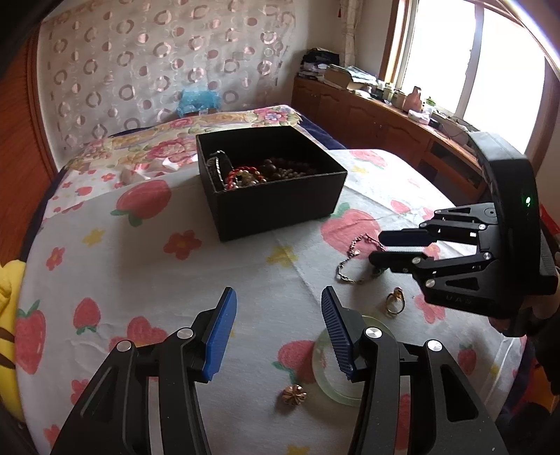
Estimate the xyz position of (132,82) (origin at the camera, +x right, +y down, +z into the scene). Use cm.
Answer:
(-120.5, -127.6, 109.1)

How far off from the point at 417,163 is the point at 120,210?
144.4cm

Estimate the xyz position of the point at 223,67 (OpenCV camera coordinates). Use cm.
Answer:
(-49.5, -151.2, 142.2)

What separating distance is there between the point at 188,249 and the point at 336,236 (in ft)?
0.470

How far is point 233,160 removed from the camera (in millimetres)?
255

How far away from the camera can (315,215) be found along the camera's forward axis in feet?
0.727

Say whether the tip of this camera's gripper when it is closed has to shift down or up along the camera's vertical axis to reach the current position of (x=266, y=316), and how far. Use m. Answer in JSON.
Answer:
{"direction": "down", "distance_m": 0.023}

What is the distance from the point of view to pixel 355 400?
11.1 centimetres

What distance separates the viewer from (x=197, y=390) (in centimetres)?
10.7

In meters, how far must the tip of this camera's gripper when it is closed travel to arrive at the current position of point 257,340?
0.040

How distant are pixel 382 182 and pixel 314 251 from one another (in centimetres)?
19.5

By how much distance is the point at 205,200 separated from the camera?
0.749 feet

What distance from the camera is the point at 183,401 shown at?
4.2 centimetres

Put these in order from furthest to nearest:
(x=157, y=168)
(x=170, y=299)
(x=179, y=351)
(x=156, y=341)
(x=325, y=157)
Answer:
1. (x=157, y=168)
2. (x=325, y=157)
3. (x=170, y=299)
4. (x=156, y=341)
5. (x=179, y=351)

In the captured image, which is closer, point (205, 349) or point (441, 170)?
point (205, 349)

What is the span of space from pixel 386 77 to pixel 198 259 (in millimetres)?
2107

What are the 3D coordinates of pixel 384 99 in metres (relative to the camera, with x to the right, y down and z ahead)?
(0.870, -1.144, 1.353)

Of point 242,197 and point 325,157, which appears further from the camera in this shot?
point 325,157

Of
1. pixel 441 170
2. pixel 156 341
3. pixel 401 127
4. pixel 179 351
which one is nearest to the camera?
pixel 179 351

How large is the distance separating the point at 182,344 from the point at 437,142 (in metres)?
1.405

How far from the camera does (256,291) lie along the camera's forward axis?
163 mm

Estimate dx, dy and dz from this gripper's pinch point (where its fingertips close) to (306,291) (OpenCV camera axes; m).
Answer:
(0.022, 0.008, 0.038)

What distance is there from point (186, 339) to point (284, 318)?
0.094 metres

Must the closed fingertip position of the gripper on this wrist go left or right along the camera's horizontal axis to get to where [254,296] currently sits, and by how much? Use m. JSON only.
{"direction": "left", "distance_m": 0.019}

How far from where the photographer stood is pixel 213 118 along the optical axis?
1.095 metres

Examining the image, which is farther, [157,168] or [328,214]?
[157,168]

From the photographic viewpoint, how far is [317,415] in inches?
4.06
